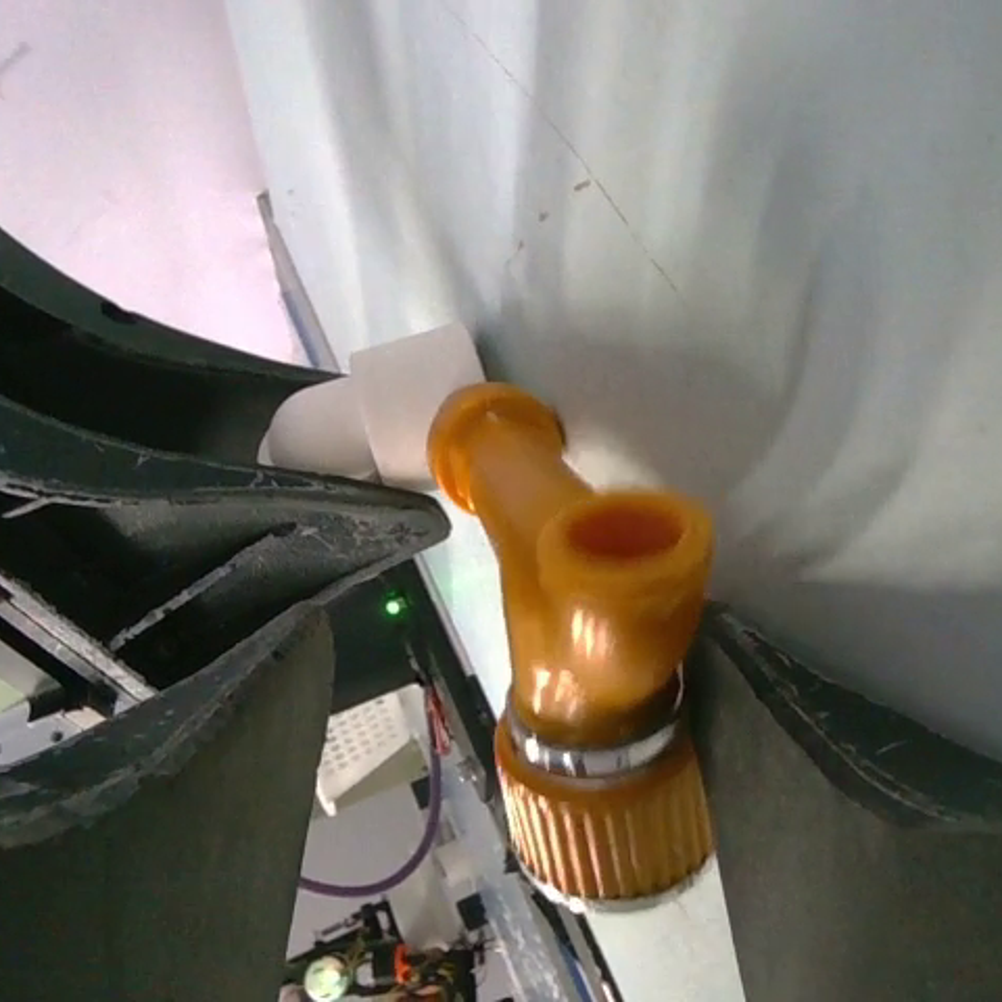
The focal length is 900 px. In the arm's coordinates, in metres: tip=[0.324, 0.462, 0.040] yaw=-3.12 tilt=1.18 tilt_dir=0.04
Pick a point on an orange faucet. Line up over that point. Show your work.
Orange faucet: at (604, 552)
Going straight down, the gripper lands at: (662, 554)
Offset right in the image ~ 0.018 m (measured in the arm's xy plane; from this camera angle, the point appears left of the landing spot)
Offset up in the image ~ 0.037 m
Image right, in the arm's axes = (cos(yaw), sin(yaw)) = (cos(-3.12), sin(-3.12)) = (-1.000, -0.022)
Image up, in the arm's axes = (-sin(yaw), cos(yaw)) = (0.022, -1.000)
Move = offset right * image right + offset up * image up = 0.018 * (-1.000, -0.022) + 0.037 * (0.022, -1.000) = (-0.017, -0.037) m
Goal = tip + move = (0.324, 0.462) + (-0.017, -0.037) = (0.307, 0.425) m
Distance to move = sqrt((-0.017)**2 + (-0.037)**2) = 0.041 m
Lined up before the move (within 0.02 m)? 0.041 >= 0.02, so no
